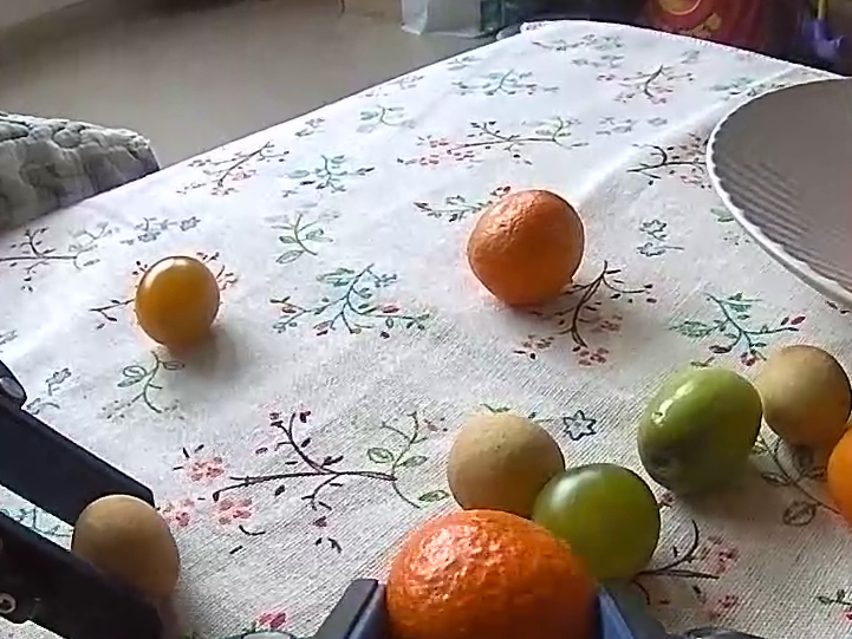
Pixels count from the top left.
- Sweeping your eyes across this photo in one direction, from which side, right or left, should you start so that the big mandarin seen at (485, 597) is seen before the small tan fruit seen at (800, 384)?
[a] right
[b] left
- [b]
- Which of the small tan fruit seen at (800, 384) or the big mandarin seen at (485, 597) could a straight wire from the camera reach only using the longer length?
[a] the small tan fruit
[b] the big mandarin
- [a]
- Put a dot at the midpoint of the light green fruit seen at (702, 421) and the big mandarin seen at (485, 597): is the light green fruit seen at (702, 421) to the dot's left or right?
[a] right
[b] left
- [a]
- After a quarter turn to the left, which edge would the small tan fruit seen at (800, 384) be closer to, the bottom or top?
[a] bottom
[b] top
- [b]
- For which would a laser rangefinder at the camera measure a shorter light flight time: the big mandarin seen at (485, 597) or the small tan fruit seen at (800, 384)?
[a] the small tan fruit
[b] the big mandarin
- [b]
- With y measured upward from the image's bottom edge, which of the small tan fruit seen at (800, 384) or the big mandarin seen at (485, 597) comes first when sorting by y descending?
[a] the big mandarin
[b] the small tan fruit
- [b]
